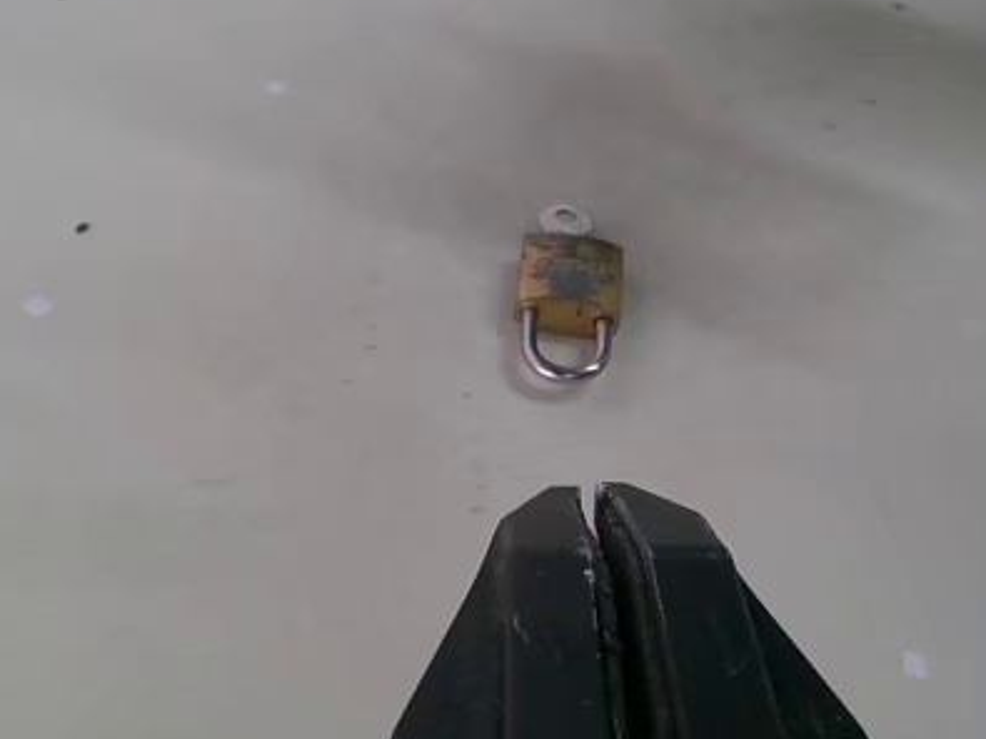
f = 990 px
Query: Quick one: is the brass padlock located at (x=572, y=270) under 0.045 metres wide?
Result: Yes
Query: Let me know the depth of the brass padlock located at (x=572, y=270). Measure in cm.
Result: 21.7 centimetres
